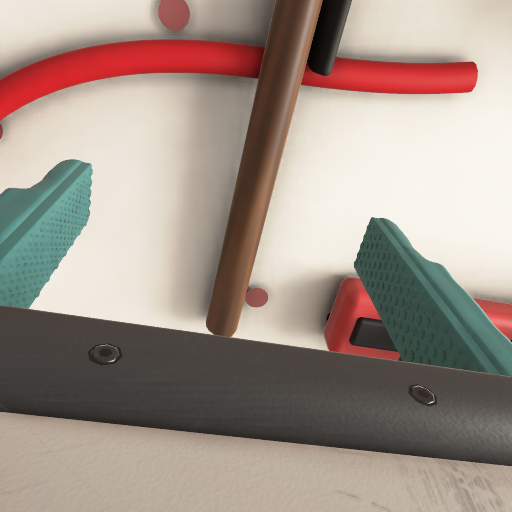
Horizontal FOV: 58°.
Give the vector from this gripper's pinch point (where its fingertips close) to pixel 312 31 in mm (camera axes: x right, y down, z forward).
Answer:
(37, -92, 34)

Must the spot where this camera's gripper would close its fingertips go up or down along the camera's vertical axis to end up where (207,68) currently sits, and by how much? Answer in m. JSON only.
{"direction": "up", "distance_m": 0.081}

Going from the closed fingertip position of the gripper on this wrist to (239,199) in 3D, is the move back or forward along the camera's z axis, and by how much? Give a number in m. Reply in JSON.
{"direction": "forward", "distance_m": 0.075}

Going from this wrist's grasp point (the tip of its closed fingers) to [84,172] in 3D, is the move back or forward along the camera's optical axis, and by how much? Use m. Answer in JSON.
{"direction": "back", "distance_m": 0.023}

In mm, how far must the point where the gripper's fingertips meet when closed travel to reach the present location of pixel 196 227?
110

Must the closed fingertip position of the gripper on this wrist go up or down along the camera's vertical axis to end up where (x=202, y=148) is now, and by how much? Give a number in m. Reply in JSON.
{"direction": "up", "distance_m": 0.048}

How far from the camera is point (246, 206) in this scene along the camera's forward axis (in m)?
0.258

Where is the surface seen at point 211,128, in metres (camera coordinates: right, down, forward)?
(-0.026, -0.073, 0.263)

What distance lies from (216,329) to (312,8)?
7.59 inches

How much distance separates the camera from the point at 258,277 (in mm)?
311

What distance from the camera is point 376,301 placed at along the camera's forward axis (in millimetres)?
169

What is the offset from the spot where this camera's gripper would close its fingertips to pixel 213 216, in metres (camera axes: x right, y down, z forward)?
(-0.017, -0.010, 0.104)

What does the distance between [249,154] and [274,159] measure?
14 mm

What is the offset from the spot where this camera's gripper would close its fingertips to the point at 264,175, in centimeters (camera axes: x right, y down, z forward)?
(1.4, -2.8, 6.3)

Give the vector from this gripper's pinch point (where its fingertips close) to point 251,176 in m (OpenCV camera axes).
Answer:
(0.007, -0.028, 0.065)

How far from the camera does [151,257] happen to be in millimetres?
300

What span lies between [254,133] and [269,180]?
0.026 metres

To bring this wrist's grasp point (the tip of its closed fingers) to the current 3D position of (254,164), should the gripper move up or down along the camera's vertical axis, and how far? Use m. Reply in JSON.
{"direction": "up", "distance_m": 0.034}

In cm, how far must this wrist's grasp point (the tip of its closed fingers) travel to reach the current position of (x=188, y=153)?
10.0

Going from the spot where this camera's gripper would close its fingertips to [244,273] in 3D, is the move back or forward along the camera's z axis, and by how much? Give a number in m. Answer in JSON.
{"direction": "forward", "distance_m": 0.095}
